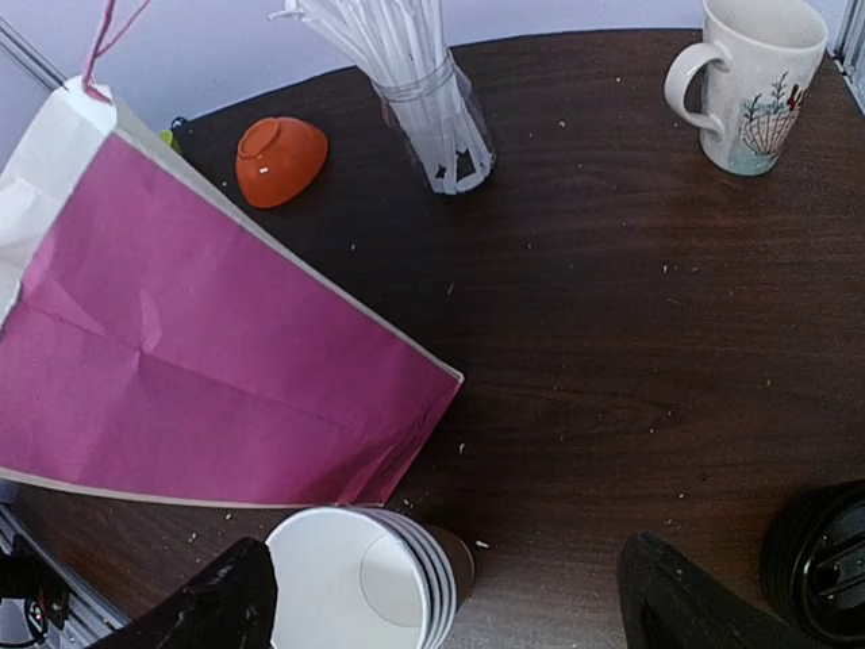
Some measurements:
Alignment to the cup located at x=761, y=47, two components please: lateral and vertical. 19.7 cm right and 16.2 cm up
Up or down in the image to point at the orange bowl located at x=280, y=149? Up
how far till the fingertips are even with the cup located at x=761, y=47 18.5 cm
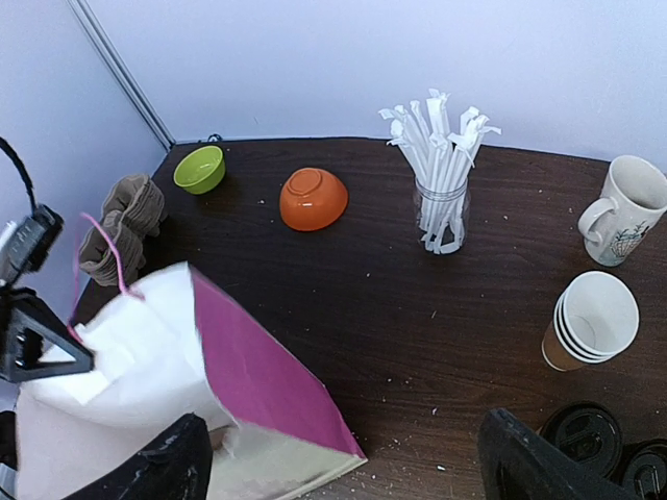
Alignment to the black lid located at x=582, y=429, two components please: lateral and vertical. 21.3 cm right and 15.3 cm down
how far till the fingertips are even with the black lid located at x=582, y=429 8.6 cm
